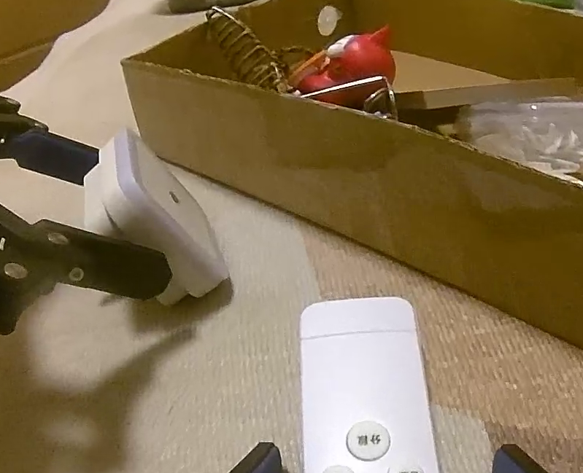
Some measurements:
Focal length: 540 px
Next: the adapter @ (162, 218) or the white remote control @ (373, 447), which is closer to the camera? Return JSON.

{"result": "white remote control"}

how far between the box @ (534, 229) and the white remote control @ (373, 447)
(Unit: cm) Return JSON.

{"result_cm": 8.5}

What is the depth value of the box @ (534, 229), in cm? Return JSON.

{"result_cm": 16.3}

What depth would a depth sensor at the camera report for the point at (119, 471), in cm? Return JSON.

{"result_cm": 16.7}

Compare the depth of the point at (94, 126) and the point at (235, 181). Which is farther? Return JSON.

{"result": "point at (94, 126)"}

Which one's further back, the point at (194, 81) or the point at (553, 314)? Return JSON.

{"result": "point at (194, 81)"}

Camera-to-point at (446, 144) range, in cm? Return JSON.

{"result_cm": 17.1}

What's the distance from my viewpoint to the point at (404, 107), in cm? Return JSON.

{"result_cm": 27.8}

